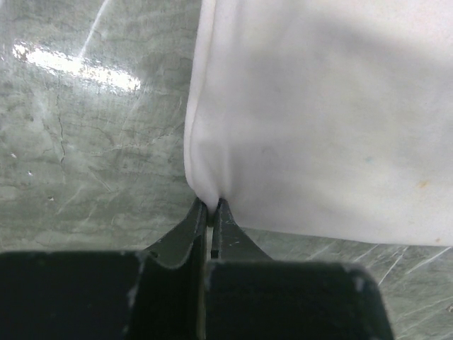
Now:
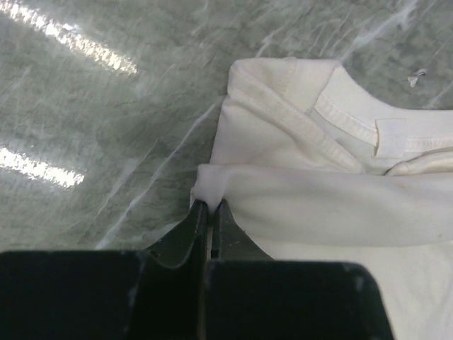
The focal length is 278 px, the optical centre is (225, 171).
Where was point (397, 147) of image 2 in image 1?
out of view
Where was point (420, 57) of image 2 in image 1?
out of view
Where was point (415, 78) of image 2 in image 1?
out of view
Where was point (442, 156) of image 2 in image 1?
out of view
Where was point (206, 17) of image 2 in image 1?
out of view
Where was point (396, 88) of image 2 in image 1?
out of view
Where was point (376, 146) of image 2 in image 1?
out of view
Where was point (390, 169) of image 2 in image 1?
out of view
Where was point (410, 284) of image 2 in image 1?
out of view
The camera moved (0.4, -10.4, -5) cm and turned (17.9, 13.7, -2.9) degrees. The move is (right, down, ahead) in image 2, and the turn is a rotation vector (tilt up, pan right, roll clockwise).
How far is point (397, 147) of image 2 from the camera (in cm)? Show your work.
Match in image 1: out of view, so can't triangulate
Depth by eye ≈ 19.0 cm
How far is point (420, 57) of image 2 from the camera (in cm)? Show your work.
Match in image 1: out of view, so can't triangulate
Depth by eye ≈ 18.2 cm
